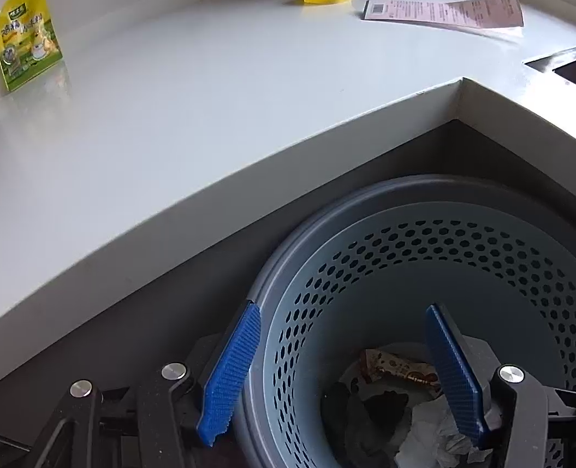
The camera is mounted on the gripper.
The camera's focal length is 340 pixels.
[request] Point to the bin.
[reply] (534, 249)
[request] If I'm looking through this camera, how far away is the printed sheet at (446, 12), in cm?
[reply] About 28.8 cm
